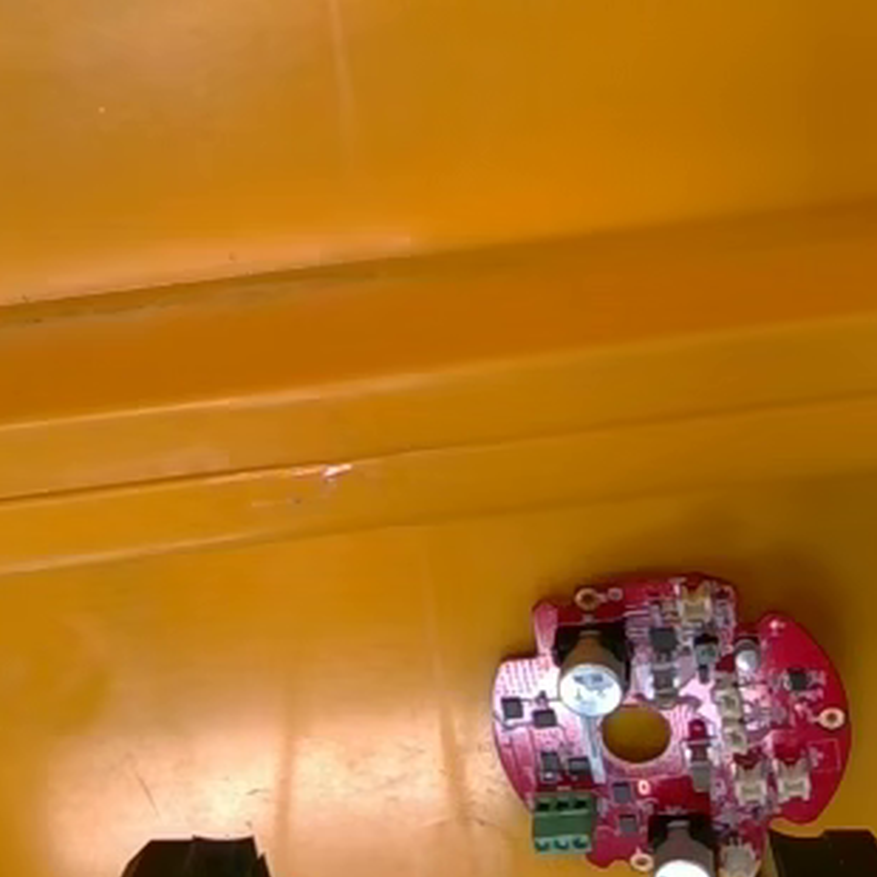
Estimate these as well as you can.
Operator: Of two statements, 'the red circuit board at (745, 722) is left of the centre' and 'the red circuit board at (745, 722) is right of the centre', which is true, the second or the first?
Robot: The second
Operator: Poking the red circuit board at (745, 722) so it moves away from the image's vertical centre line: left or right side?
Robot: Left
